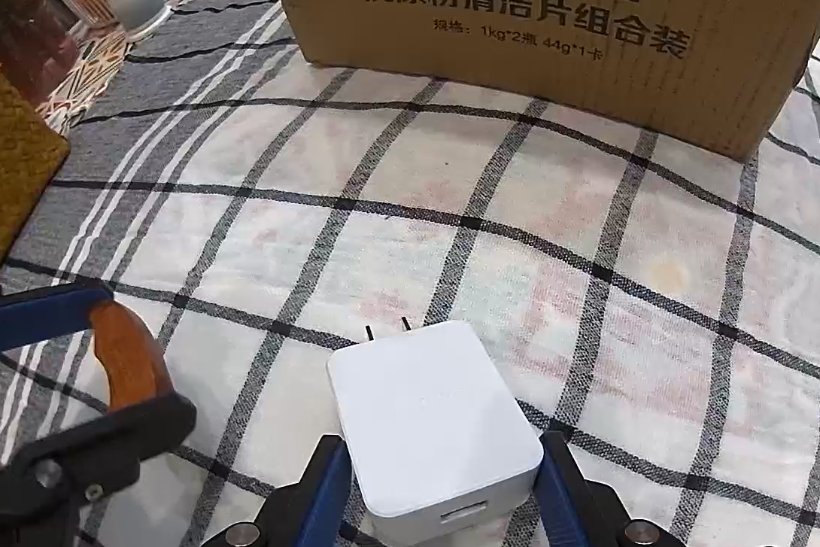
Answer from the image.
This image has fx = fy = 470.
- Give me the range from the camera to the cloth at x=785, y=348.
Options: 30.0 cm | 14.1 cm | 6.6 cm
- 14.1 cm
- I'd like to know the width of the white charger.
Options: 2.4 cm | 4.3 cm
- 4.3 cm
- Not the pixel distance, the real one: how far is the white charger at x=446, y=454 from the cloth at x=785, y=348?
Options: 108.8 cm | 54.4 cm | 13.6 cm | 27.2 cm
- 13.6 cm
